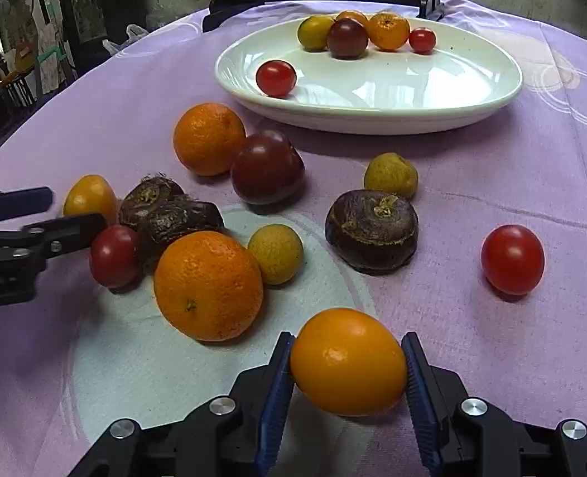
Find the depth of the point at x=199, y=217. 14.6 centimeters.
How far back from the lens is the point at x=393, y=376? 9.2 centimeters.
please estimate depth for the point at x=512, y=443 5.2 centimeters.
Give me the depth of the point at x=404, y=133. 18.7 centimeters.
Estimate the distance between the camera and the point at x=231, y=309. 12.1 centimeters.
